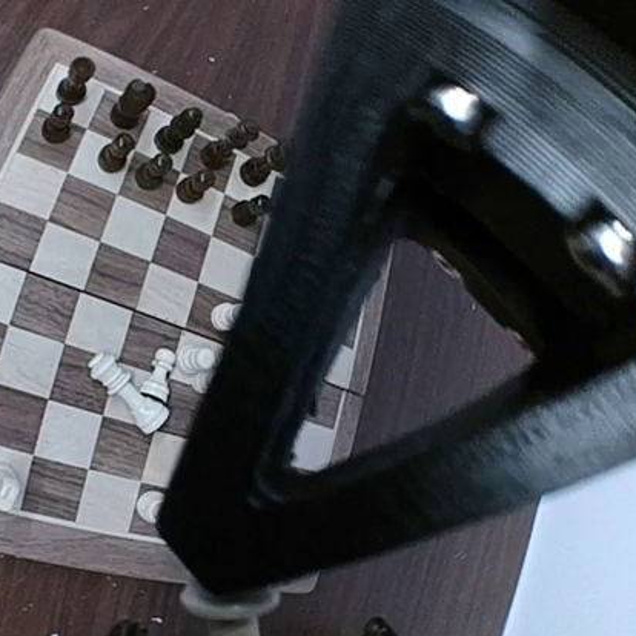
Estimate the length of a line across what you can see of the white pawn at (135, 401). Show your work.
True size ≈ 4.9 cm
Edges: (92, 358), (160, 426)
Size in pixels = sqrt((160 - 92)^2 + (426 - 358)^2) = 96 px
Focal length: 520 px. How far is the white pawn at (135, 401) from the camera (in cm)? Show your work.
Distance = focal length * true size / size in pixels = 520 * 4.9 / 96 = 26.5 cm
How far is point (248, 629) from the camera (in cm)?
6.8
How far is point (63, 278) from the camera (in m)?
0.257
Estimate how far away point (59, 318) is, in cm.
25.6
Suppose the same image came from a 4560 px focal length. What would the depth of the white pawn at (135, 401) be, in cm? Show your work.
Distance = focal length * true size / size in pixels = 4560 * 4.9 / 96 = 232.8 cm
